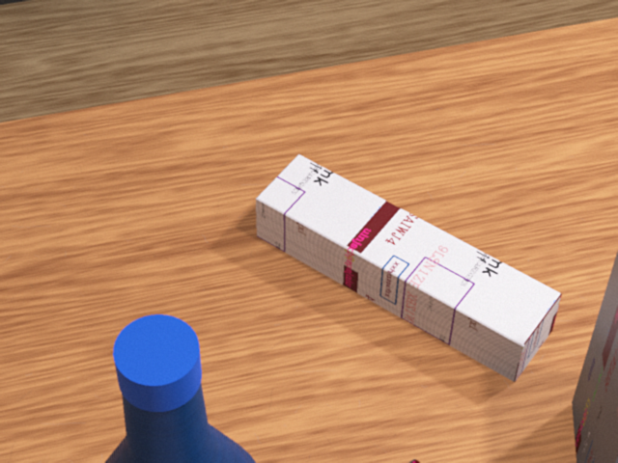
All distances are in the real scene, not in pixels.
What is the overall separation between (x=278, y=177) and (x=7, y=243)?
183 millimetres

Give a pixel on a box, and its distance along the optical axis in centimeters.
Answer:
(407, 266), 82.7 centimeters

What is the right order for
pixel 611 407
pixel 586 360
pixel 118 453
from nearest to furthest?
pixel 118 453 → pixel 611 407 → pixel 586 360

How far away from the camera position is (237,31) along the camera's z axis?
7.874ft

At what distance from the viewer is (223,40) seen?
2.385 metres

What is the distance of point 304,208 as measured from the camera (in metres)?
0.855

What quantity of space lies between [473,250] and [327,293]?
0.320 feet

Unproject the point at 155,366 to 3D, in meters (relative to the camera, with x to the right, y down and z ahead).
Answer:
(-0.053, 0.047, 0.469)

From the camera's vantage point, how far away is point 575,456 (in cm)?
79.0

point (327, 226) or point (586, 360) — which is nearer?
point (586, 360)

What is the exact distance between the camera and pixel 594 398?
2.431 ft

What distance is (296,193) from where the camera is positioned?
86.3 centimetres

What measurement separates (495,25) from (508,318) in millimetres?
1680

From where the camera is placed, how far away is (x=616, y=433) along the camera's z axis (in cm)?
67.8

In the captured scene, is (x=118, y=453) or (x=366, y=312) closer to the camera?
(x=118, y=453)

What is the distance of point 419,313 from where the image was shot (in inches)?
32.86

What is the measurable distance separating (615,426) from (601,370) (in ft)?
0.165

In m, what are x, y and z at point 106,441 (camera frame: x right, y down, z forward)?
(-0.118, 0.123, 0.794)
